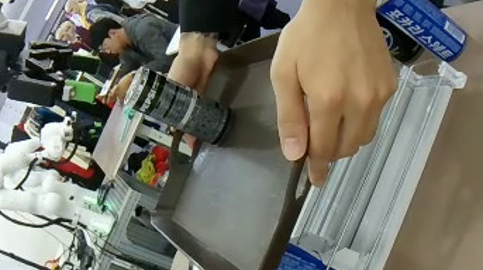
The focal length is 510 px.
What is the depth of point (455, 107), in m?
0.589
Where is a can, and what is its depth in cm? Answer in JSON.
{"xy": [178, 108], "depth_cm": 65.1}
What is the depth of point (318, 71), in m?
0.387
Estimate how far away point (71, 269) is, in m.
2.802
